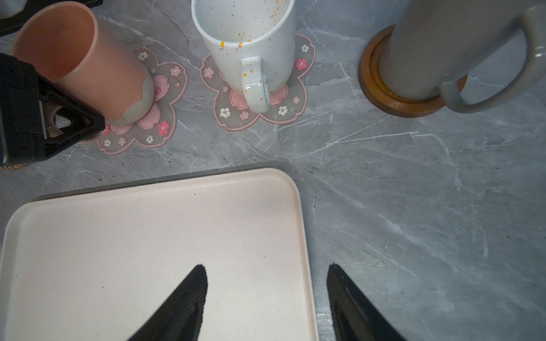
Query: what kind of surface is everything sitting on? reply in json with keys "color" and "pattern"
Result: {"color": "grey", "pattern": "marbled with pale veins"}
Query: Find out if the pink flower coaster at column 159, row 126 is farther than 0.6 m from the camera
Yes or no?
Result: No.
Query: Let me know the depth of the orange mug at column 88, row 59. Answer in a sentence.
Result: I'd say 0.172 m.
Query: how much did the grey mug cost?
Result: i can't tell its price from a photo.
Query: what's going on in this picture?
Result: a black gripper is holding or touching a pinkish cup at the upper left, with a white mug and a grey mug on coasters nearby and a pale tray in front.
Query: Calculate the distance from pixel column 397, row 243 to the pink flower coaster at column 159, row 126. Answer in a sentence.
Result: That's roughly 0.310 m.
